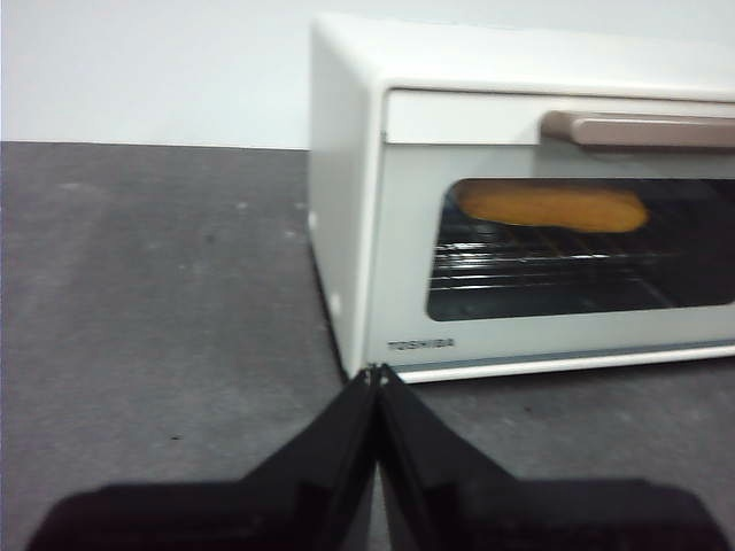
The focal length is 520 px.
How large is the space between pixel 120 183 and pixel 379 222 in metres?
0.448

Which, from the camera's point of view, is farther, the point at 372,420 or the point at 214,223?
the point at 214,223

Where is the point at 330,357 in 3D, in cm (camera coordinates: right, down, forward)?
(-3.2, 5.7, 36.7)

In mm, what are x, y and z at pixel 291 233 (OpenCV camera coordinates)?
(-86, -43, 524)

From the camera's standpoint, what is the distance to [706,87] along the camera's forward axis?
9.92 inches

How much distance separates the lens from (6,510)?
252 mm

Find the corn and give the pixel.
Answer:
(554, 208)

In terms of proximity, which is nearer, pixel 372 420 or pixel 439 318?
pixel 372 420

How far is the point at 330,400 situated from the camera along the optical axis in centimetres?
33.3

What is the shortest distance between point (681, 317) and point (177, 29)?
2.069 ft

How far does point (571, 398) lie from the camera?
0.354 metres

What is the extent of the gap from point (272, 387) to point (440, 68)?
217 millimetres

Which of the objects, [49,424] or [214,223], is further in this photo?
[214,223]

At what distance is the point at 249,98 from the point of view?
2.300 feet

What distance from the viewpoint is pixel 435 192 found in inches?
9.90

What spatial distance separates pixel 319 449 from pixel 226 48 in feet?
2.246

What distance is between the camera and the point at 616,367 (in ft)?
1.266

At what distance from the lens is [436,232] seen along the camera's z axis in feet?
0.870
